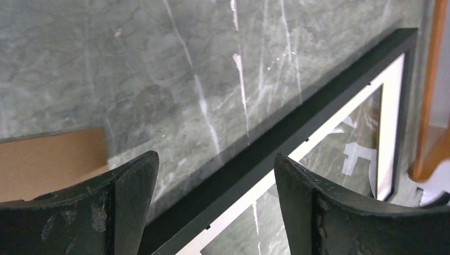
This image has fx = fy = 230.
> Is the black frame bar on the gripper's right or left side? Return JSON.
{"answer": "left"}
